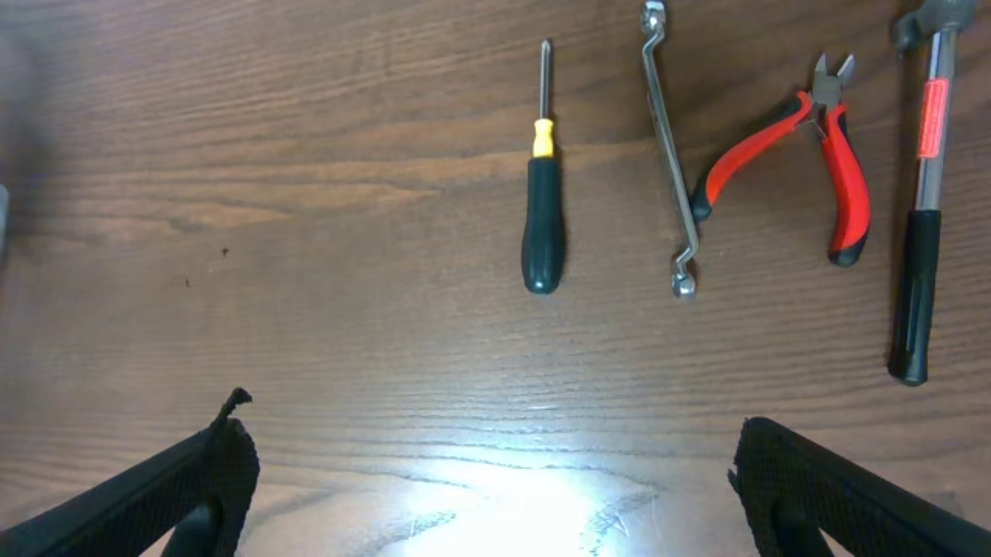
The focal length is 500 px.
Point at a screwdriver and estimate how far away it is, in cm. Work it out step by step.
Pixel: (545, 217)
Edge pixels: (543, 44), (543, 293)
Apparent size = 293 − 44 = 249 px
Physical size ≈ 14.9 cm
Depth = focal length × physical size ÷ apparent size = 500 × 14.9 ÷ 249 = 29.9 cm
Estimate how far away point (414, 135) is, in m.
0.32
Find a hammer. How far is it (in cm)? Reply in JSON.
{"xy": [945, 25], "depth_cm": 22.1}
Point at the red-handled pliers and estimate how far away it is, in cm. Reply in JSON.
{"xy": [807, 107], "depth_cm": 25.1}
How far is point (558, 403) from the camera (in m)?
0.28
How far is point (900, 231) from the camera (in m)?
0.25
